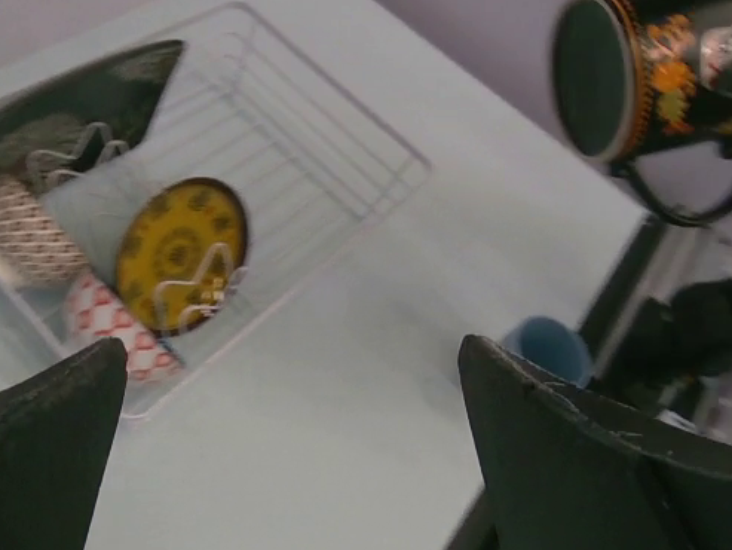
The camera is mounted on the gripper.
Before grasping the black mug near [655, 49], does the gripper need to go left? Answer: No
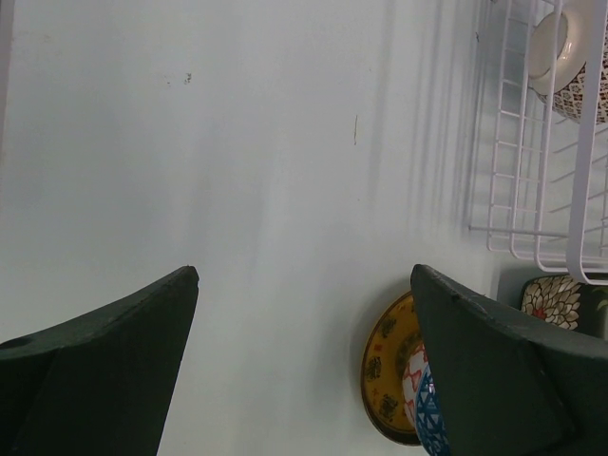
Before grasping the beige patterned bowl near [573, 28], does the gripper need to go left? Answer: No
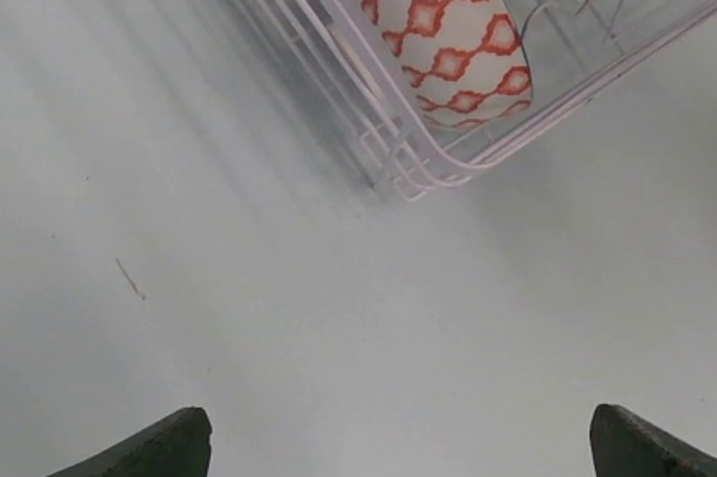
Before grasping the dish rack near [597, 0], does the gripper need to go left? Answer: No
